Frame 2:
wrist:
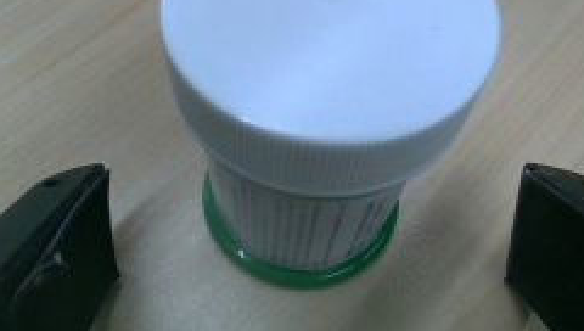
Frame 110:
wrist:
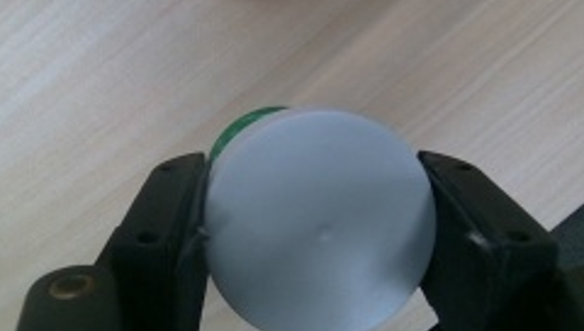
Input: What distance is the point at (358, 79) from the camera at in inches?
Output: It's roughly 9.2 inches from the lens.
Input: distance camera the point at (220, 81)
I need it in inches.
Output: Maybe 8.7 inches.
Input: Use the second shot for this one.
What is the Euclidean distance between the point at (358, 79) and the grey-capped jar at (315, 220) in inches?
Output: Just about 6.1 inches.
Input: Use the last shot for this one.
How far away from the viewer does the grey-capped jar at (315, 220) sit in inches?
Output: 3.5 inches.
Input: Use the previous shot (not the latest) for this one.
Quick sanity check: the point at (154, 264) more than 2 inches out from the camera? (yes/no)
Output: Yes.
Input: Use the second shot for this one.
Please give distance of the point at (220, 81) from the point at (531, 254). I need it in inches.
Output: 6.6 inches or so.
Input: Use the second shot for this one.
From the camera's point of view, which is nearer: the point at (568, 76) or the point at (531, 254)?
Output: The point at (531, 254) is closest.
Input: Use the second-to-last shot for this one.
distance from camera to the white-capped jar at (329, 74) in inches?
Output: The white-capped jar at (329, 74) sits about 2.3 inches away.
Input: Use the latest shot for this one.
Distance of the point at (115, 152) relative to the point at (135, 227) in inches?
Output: Roughly 5.9 inches.
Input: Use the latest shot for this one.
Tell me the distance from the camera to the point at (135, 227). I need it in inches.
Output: The depth is 3.0 inches.
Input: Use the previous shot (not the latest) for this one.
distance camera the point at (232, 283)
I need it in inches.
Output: Approximately 4.0 inches.
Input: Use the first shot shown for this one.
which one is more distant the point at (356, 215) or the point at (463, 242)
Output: The point at (463, 242) lies farther out.
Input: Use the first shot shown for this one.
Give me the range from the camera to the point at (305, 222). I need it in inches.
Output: I'd estimate 2.9 inches.
